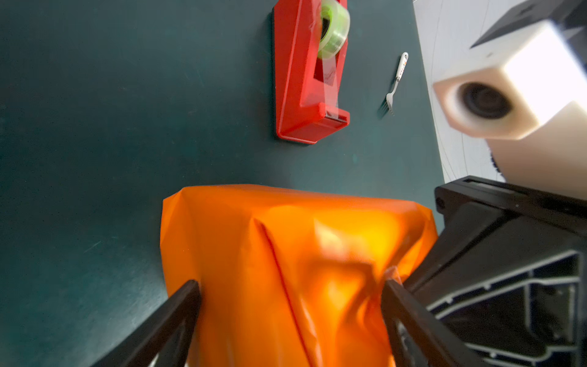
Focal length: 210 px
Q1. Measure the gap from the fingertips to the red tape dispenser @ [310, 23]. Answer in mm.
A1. 215 millimetres

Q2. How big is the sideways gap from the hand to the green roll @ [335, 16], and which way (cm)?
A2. 5 centimetres to the right

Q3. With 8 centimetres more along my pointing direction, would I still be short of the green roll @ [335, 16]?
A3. Yes

